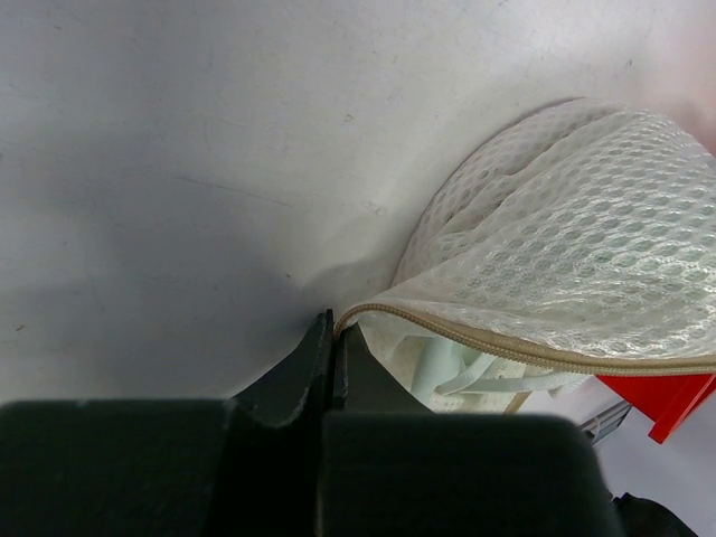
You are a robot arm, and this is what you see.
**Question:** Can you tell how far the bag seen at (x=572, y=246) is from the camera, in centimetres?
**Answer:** 13.5cm

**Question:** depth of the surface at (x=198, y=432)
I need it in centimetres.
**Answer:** 3.2cm

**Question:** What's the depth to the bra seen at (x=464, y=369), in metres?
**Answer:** 0.170m

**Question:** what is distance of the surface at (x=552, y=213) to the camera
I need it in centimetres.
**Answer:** 13.9cm

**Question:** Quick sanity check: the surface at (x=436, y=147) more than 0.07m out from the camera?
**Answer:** yes

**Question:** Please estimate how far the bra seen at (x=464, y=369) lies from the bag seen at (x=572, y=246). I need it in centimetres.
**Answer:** 6.3cm

